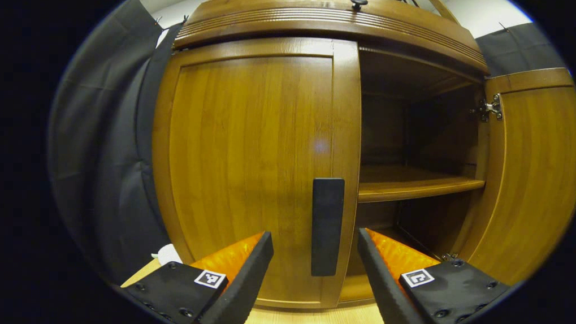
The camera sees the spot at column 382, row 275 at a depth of 7.1 centimeters.
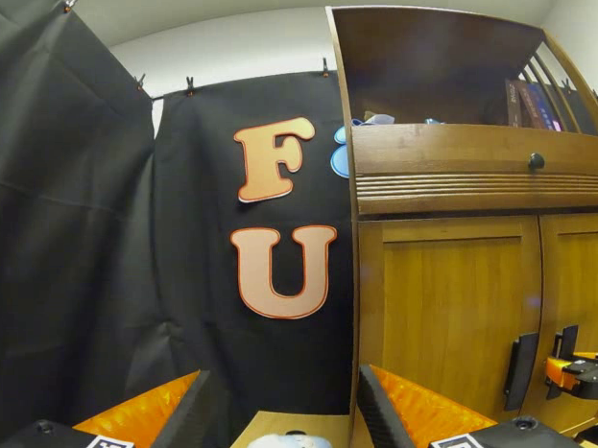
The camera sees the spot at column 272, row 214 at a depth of 95.0 centimeters.
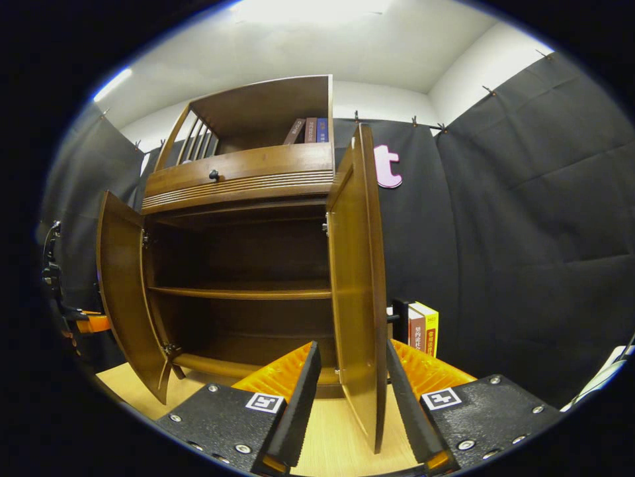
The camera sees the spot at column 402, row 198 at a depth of 108.0 centimeters.
